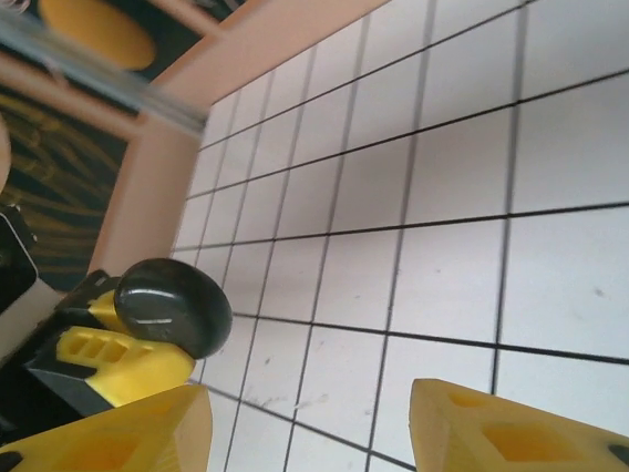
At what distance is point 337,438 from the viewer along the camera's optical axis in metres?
0.394

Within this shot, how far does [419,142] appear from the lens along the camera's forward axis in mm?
436

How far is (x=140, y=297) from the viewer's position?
0.164m

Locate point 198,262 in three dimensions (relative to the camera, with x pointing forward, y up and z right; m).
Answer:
(0.699, -0.042, -0.187)

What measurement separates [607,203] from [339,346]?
25.2cm

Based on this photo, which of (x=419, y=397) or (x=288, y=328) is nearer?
(x=419, y=397)

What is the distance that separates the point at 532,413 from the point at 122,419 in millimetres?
69

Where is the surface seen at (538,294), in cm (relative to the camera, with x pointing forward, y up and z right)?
(31.0, -4.1, 15.7)

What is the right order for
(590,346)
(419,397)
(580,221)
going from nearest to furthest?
(419,397) → (590,346) → (580,221)

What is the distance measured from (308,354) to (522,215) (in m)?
0.245

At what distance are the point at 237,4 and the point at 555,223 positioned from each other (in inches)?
19.62

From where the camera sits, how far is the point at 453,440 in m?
0.068

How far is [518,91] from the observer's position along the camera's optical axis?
373 mm

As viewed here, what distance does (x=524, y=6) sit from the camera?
39.6cm

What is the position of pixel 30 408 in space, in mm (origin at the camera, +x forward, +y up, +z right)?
(191, -78, -129)

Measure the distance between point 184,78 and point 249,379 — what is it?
1.830 ft

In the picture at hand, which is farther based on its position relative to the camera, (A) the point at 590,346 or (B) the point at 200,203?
(B) the point at 200,203

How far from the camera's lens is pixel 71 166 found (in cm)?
75.7

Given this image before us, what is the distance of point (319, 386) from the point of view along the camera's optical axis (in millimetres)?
429

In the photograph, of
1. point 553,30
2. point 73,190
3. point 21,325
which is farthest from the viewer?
point 73,190

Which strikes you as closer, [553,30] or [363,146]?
[553,30]

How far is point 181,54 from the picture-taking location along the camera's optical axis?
28.59 inches

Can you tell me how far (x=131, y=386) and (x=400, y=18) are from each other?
0.499 meters
